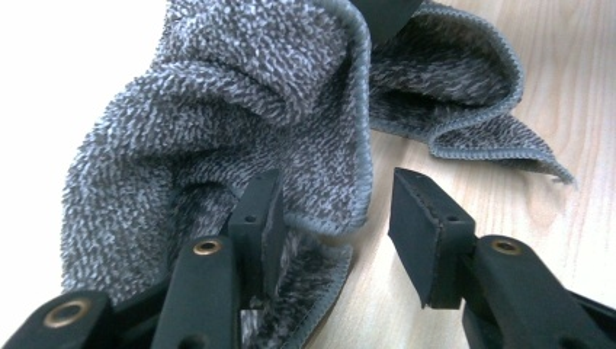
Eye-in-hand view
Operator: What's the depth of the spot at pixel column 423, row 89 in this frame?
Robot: The z-distance from the camera to the spot at pixel column 423, row 89 is 13.9 cm.
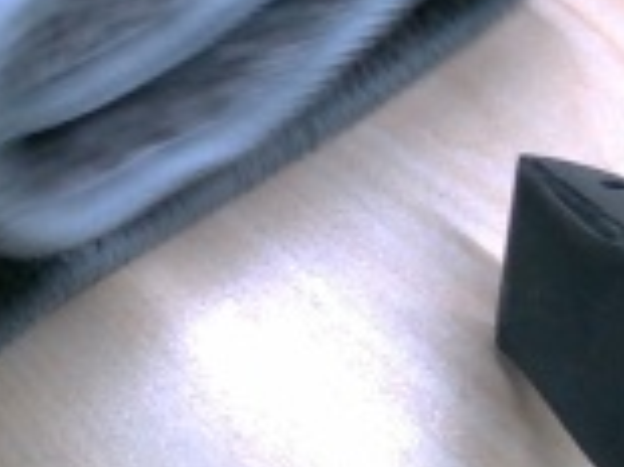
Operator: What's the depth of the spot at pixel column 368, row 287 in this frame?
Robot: The z-distance from the camera to the spot at pixel column 368, row 287 is 11.3 cm.
